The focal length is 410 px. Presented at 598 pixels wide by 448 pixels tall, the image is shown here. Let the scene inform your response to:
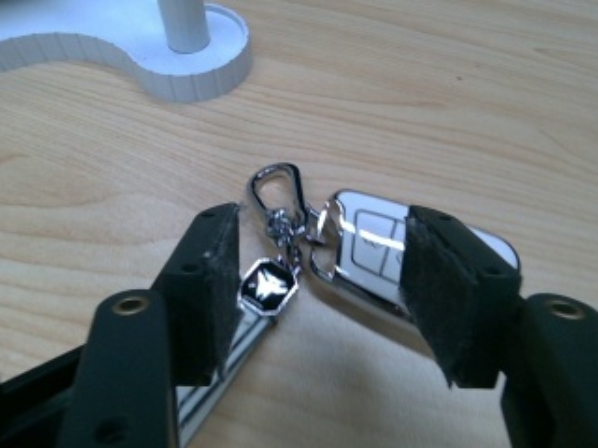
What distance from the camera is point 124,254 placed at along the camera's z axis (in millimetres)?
146

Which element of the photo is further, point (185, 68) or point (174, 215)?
point (185, 68)

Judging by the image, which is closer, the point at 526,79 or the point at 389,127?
the point at 389,127

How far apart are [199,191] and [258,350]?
0.224 ft

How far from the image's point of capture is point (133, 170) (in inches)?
6.56

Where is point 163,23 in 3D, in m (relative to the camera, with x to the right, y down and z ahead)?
(-0.061, -0.091, 0.182)

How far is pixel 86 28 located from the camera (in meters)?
0.20

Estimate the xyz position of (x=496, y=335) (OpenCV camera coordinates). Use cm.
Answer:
(3.6, 2.0, 7.4)

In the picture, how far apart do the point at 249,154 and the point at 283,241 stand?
5.1 cm

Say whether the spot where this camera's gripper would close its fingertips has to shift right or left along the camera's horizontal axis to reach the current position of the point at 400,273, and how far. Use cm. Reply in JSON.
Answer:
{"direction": "right", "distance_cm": 2.4}

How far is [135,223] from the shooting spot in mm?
153

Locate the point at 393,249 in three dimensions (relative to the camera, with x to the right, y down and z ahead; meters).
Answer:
(0.030, 0.008, 0.132)

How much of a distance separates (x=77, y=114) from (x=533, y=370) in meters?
0.20

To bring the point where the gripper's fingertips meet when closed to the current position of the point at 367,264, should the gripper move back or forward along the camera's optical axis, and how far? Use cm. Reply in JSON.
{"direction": "forward", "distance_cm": 1.8}

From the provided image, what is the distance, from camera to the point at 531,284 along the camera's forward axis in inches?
5.73

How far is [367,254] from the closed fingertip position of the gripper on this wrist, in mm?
25

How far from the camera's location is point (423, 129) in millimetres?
184

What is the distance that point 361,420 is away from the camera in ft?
0.39

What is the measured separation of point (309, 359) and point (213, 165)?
8.8 cm

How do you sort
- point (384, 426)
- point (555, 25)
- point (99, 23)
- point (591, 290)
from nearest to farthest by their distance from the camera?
point (384, 426), point (591, 290), point (99, 23), point (555, 25)

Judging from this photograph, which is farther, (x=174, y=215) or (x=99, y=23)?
(x=99, y=23)

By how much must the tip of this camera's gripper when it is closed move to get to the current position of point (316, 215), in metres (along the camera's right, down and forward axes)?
(0.000, -0.009, 0.035)

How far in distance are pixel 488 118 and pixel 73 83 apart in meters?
0.20

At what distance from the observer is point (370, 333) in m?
0.13

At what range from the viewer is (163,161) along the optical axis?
17.0 centimetres

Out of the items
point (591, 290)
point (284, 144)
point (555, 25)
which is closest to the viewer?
point (591, 290)
